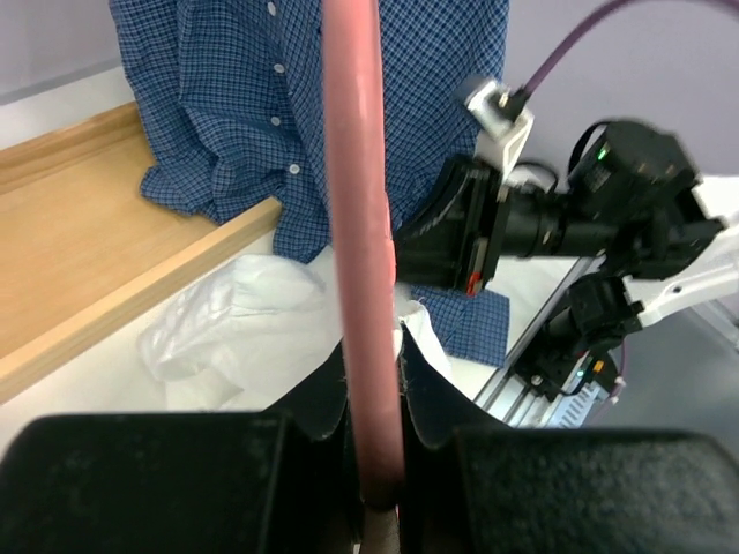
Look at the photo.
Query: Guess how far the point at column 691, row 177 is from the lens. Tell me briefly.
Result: Roughly 31.8 cm from the viewpoint.
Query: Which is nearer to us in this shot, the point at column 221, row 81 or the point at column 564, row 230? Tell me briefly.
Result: The point at column 564, row 230, by the look of it.
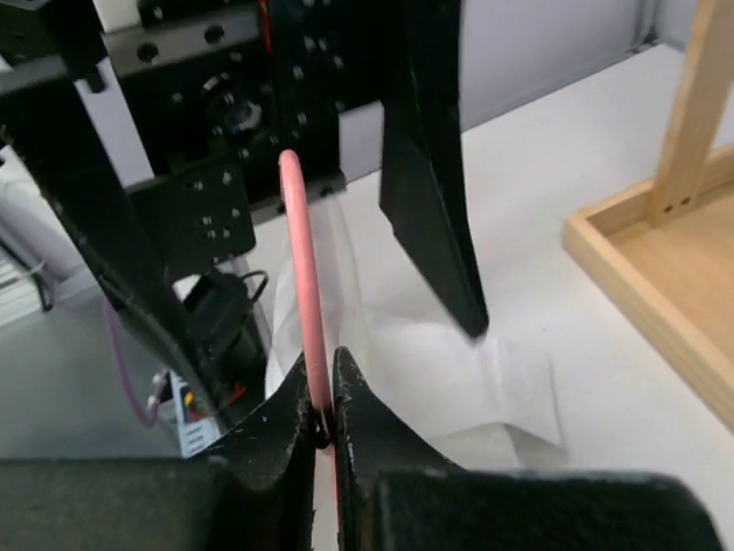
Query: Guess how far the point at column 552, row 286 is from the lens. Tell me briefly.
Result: Roughly 59.9 cm from the viewpoint.
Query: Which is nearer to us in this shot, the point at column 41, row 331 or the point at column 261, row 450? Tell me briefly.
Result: The point at column 261, row 450, by the look of it.
